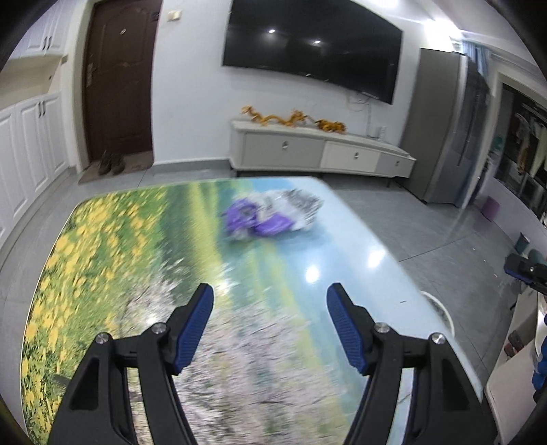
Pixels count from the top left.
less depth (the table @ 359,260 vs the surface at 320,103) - the table @ 359,260
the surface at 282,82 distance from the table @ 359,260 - 1.5m
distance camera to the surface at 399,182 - 2.0m
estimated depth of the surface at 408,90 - 1.5m
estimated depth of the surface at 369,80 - 1.3m
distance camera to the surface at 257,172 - 1.5m
